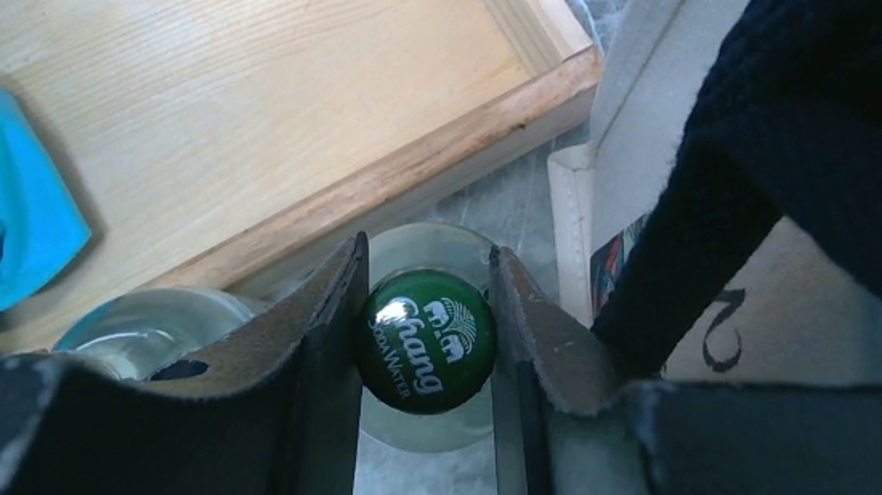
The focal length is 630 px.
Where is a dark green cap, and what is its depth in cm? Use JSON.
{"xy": [424, 332], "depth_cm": 9.1}
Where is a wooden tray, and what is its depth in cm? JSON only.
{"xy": [242, 66], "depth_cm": 30.7}
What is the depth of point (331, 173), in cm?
29.5
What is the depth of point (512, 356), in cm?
8.2
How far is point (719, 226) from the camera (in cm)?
7.5
